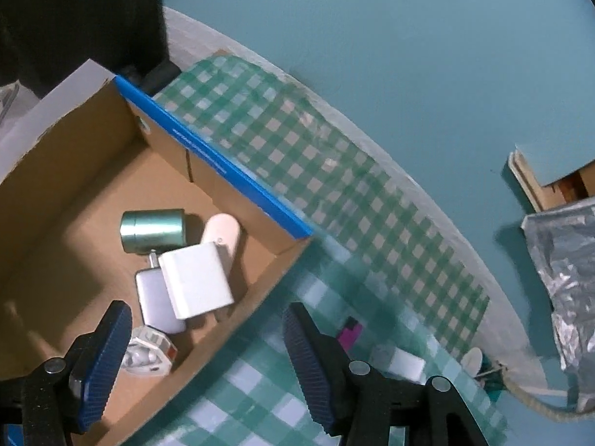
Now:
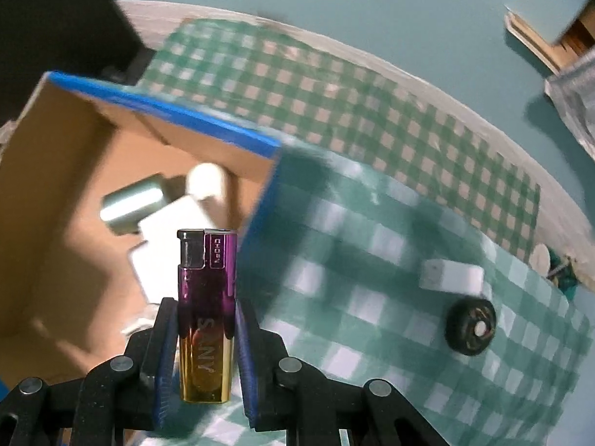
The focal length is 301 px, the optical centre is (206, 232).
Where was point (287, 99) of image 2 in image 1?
[287, 160]
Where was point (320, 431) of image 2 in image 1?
on the gripper
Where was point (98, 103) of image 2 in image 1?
[145, 121]
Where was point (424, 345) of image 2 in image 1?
hidden
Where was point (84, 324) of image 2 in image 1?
[63, 325]
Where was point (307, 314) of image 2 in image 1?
[272, 364]
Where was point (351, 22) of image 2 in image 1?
[371, 111]
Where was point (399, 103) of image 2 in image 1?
[386, 195]
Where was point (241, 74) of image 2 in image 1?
[253, 122]
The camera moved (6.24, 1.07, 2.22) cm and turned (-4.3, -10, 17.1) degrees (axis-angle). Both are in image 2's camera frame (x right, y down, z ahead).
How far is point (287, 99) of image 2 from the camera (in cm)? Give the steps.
In image 1: (287, 160)
Lens distortion: too large to triangulate
Depth by eye ≈ 63.4 cm
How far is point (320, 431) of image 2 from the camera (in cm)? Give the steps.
In image 1: it moves with the camera, so can't triangulate
Depth by eye ≈ 4.9 cm
